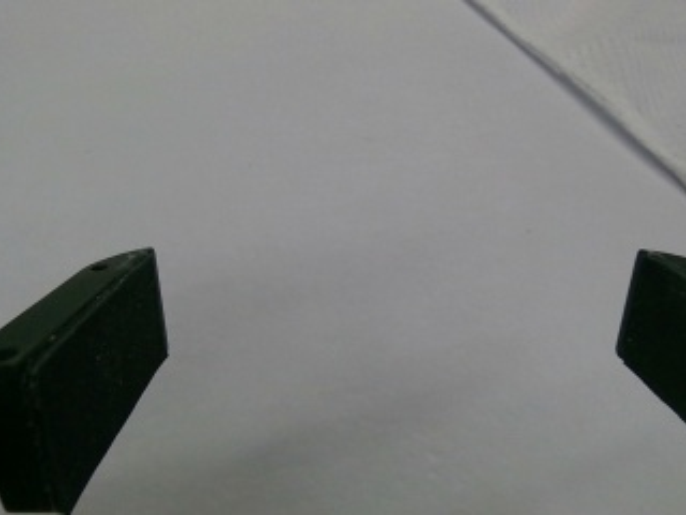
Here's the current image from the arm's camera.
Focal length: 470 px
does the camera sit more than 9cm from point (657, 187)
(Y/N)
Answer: Y
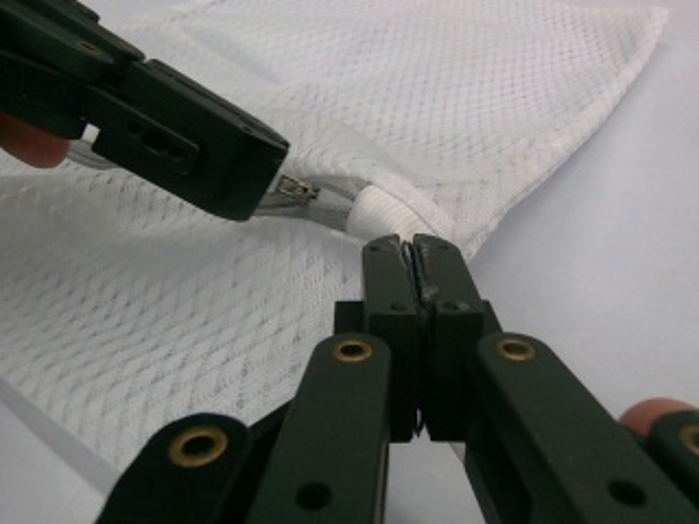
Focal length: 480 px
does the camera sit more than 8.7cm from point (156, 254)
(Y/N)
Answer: Y
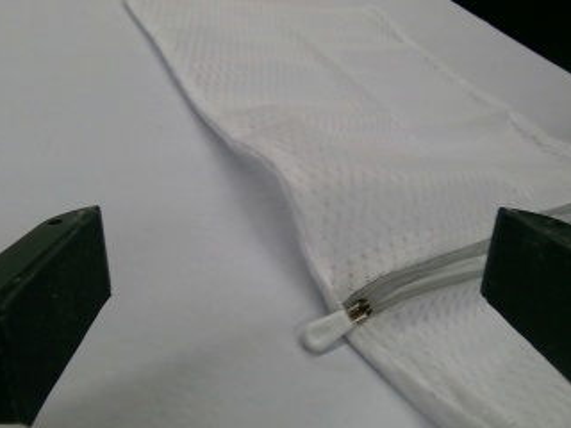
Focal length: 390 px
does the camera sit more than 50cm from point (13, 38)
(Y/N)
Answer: N
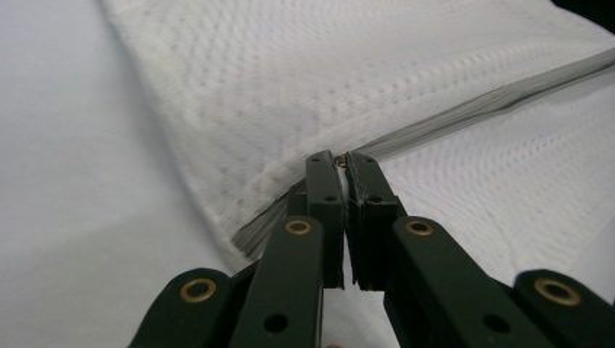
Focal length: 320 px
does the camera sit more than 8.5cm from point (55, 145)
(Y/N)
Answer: Y
